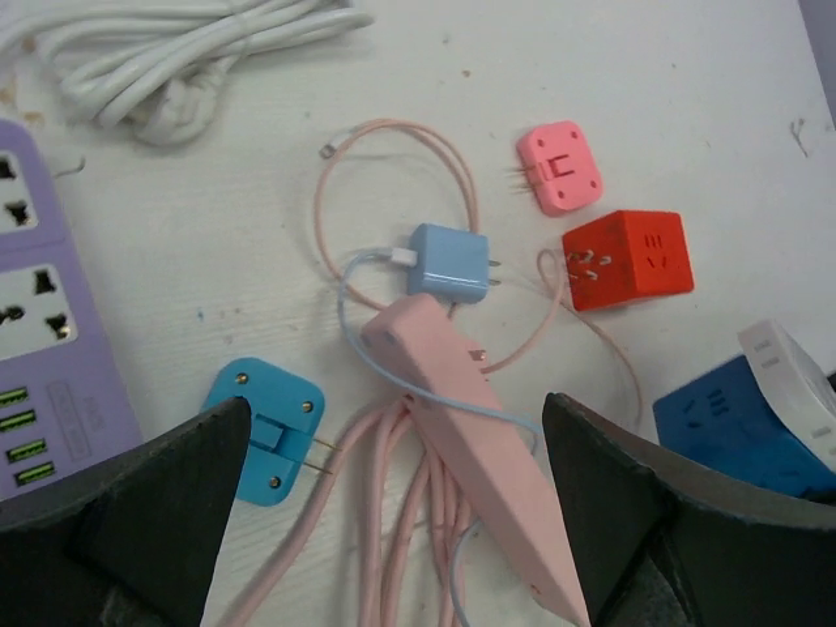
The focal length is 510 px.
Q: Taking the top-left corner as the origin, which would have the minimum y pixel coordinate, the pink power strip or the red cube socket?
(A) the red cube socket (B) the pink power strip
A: A
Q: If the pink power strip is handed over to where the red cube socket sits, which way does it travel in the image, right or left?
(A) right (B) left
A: A
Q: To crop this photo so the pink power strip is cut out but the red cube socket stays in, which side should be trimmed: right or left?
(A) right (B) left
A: B
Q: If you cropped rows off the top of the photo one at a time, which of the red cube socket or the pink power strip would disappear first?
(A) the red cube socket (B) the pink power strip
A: A
